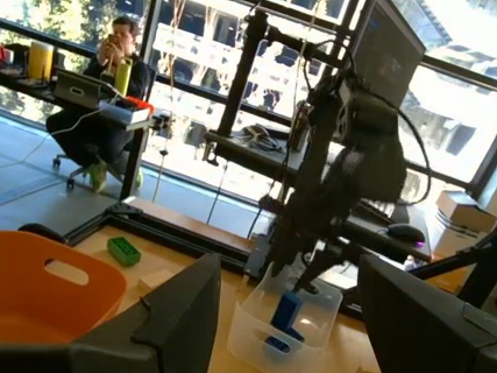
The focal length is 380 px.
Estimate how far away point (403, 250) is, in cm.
114.2
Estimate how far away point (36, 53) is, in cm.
225.6
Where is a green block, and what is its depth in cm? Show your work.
Position in the image: (123, 251)
Opposite edges: (110, 238), (136, 264)
Apparent span = √((136 − 110)² + (264 − 238)²) = 37 px
True span ≈ 7.3 cm
Depth = focal length × true span ÷ apparent span = 380 × 7.3 ÷ 37 = 75.0 cm
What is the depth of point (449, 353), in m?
0.061
